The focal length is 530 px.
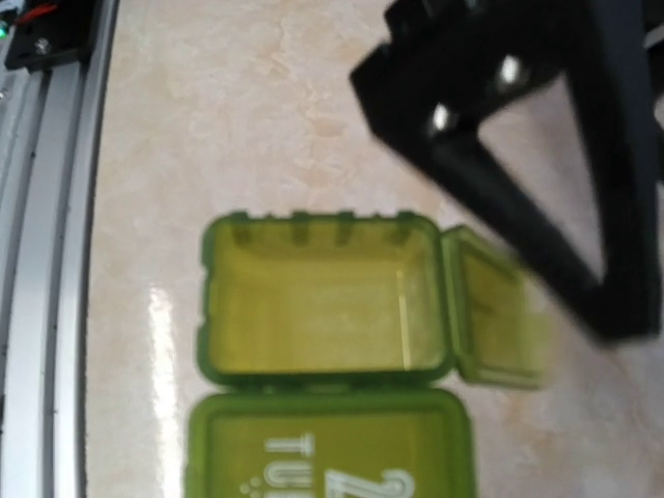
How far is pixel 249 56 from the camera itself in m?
0.345

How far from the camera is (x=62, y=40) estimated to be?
13.86 inches

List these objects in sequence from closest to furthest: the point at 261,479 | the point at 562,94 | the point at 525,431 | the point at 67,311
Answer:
the point at 261,479 < the point at 525,431 < the point at 67,311 < the point at 562,94

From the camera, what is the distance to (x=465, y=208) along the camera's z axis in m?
0.114

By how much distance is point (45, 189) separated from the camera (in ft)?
0.972

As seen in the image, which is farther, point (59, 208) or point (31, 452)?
point (59, 208)

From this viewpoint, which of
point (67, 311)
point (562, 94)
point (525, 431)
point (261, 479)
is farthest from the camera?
point (562, 94)

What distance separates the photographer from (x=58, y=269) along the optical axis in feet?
0.891

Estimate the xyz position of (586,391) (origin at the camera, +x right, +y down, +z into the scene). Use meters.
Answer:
(0.119, 0.065, 0.223)

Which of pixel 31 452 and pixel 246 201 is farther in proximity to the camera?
pixel 246 201

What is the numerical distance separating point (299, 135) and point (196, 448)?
0.843 feet

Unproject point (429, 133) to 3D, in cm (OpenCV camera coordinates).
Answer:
(2.2, -2.5, 11.0)

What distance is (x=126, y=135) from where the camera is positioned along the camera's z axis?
0.315 meters

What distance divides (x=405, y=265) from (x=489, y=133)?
0.776 feet

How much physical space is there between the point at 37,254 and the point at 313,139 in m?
0.170

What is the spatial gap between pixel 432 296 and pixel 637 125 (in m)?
0.047

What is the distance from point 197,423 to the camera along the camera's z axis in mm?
68

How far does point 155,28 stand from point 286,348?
35.9cm

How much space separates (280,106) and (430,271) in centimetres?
25.5

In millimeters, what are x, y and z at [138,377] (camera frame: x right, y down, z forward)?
(-89, 60, 237)

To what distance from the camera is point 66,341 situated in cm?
24.7

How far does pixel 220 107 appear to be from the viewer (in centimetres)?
32.2

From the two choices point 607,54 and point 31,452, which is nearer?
point 607,54
